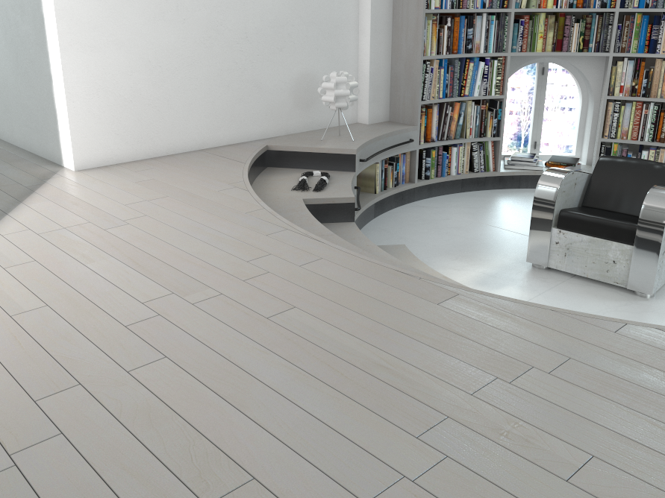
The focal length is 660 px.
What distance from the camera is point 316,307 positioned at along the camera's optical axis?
2388 mm

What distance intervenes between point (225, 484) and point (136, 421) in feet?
1.17

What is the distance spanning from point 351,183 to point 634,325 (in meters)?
2.70

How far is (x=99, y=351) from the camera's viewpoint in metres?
2.08

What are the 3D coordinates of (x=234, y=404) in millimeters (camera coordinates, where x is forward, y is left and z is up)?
(1823, 268, -426)

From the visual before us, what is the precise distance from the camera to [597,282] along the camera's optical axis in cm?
434

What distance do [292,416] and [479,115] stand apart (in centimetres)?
492

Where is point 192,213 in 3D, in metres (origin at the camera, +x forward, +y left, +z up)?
(3.41, 0.73, 0.18)

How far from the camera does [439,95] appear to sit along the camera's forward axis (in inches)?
230

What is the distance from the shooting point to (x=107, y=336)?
7.13ft

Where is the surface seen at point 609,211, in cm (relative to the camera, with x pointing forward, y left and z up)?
(451, -187, 26)

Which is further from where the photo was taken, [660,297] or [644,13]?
[644,13]

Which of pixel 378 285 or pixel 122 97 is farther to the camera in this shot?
pixel 122 97

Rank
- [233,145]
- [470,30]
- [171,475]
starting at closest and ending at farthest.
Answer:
[171,475] → [233,145] → [470,30]

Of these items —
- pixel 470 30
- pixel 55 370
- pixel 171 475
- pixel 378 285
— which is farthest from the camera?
pixel 470 30

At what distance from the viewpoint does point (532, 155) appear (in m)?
6.55

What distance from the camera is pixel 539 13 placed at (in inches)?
235

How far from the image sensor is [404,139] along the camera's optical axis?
18.7ft

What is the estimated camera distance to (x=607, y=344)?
2149 mm

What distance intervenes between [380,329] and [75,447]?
3.33ft

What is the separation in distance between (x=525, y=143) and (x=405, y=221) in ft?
62.7

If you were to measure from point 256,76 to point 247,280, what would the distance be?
2.83 metres

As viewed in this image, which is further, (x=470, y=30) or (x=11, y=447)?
(x=470, y=30)
